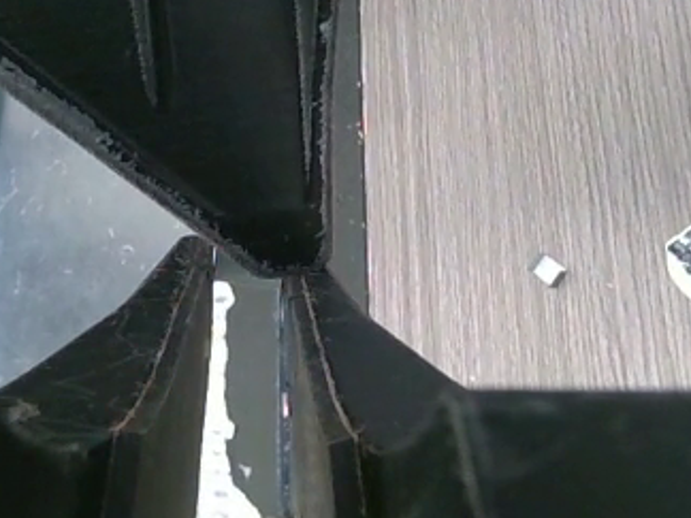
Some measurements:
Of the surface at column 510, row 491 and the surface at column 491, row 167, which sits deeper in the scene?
surface at column 491, row 167
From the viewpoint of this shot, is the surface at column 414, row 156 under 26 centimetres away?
no
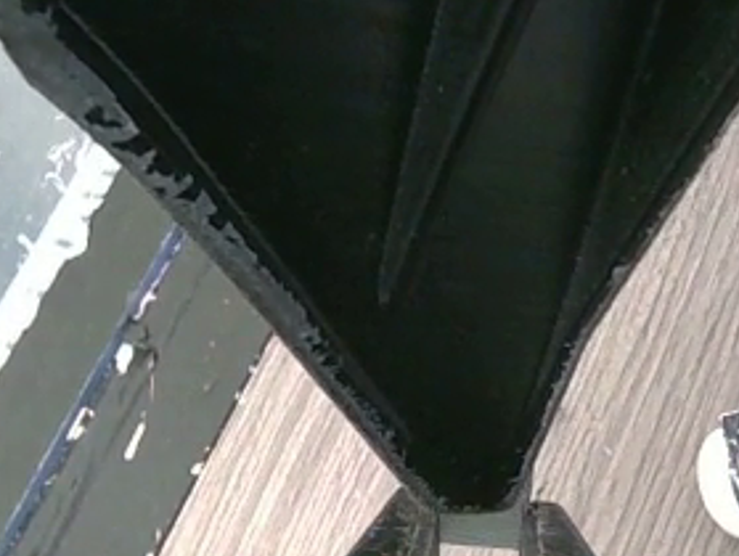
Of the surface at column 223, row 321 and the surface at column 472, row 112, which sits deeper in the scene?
surface at column 223, row 321
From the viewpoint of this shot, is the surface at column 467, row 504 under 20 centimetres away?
yes
